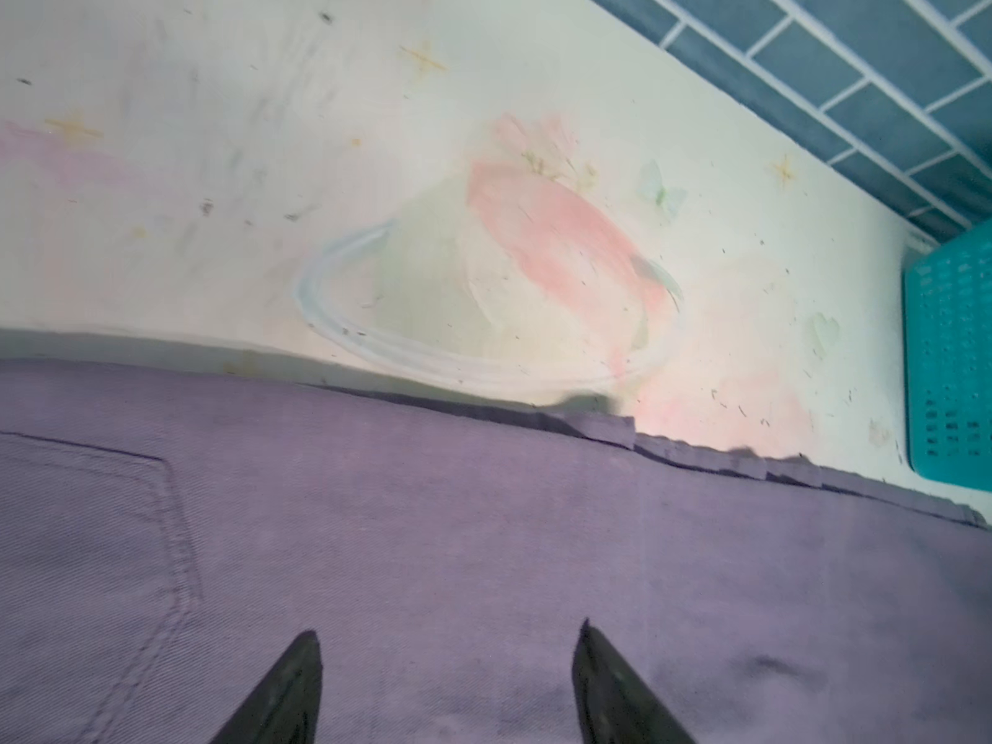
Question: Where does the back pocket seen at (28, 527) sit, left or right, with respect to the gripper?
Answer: left

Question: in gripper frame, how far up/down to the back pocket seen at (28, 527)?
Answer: down 0.042 m

